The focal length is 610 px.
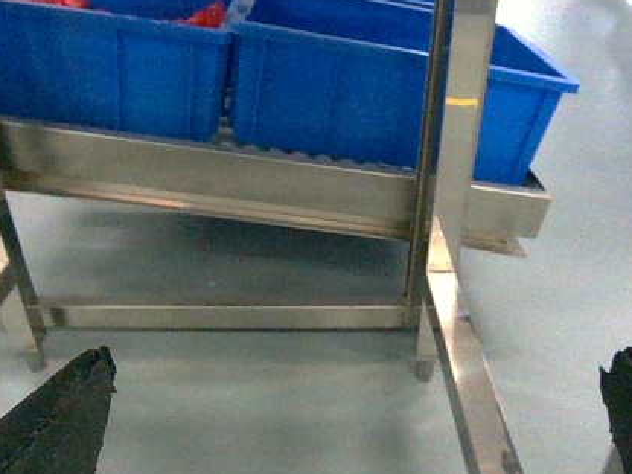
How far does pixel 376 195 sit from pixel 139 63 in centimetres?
37.2

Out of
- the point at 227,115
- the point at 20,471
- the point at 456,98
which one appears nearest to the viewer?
the point at 20,471

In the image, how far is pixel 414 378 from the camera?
2.968 feet

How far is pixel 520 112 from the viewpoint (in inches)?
33.43

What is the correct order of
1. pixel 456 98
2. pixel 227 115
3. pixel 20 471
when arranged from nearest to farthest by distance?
pixel 20 471, pixel 456 98, pixel 227 115

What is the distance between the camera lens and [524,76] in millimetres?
820

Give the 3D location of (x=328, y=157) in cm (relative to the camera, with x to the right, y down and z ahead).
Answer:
(1.7, -11.6, 89.3)

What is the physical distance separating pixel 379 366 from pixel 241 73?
469mm

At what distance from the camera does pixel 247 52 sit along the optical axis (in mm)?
806

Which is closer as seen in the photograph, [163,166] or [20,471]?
[20,471]

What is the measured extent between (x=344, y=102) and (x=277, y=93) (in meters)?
0.095

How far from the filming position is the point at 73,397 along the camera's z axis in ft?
0.287

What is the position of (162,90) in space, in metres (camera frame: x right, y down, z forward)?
(-0.212, -0.201, 0.832)

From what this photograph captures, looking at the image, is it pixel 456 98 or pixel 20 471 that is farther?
pixel 456 98

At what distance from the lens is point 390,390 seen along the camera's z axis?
88.1 cm

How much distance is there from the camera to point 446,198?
2.395 feet

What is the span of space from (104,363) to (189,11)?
108.8cm

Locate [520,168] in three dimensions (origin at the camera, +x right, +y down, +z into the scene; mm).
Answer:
(296, -100, 896)

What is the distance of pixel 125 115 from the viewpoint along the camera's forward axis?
0.849 meters

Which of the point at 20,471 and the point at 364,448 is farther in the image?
the point at 364,448

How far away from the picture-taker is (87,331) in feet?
3.172

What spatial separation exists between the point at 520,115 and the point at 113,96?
56.3cm

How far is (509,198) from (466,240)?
9.0 cm
